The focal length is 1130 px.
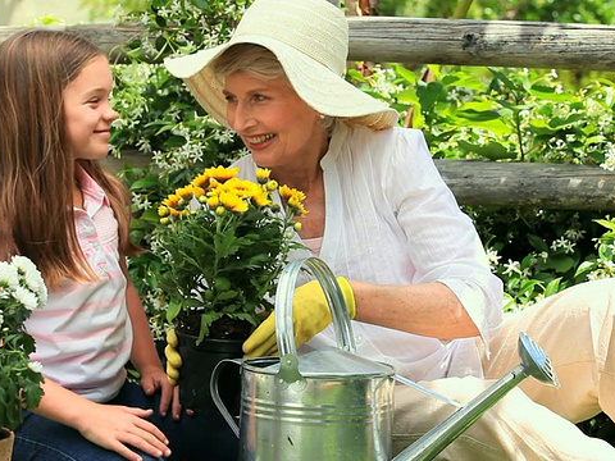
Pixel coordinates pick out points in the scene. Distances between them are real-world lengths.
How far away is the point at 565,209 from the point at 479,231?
27cm

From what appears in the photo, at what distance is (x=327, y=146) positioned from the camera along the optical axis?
2.50 m

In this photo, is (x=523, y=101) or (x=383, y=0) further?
(x=383, y=0)

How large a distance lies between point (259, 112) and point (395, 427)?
685 mm

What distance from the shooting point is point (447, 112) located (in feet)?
11.4

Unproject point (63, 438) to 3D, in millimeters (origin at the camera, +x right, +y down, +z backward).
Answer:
(-428, 365, -1988)

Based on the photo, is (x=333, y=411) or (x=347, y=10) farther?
(x=347, y=10)

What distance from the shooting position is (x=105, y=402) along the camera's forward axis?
2228mm

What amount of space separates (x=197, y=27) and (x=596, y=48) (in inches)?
45.1

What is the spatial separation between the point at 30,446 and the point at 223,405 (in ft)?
1.13

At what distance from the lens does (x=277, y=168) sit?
8.00 ft

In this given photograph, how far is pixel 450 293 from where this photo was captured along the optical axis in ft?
7.18

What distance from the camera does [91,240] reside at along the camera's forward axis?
224 centimetres

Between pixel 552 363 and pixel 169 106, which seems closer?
pixel 552 363

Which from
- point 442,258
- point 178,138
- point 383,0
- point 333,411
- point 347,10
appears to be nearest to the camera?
point 333,411

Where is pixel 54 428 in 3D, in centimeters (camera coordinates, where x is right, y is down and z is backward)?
(-45, 35, -202)

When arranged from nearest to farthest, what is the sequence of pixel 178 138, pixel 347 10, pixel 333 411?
pixel 333 411 → pixel 178 138 → pixel 347 10

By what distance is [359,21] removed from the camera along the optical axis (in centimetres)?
328

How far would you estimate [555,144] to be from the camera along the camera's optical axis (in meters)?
3.38

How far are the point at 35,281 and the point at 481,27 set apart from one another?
1.81 meters

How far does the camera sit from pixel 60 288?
7.00 feet

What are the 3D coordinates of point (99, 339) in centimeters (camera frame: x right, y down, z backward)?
(-40, 21, -217)

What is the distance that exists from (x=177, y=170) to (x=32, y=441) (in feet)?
4.35
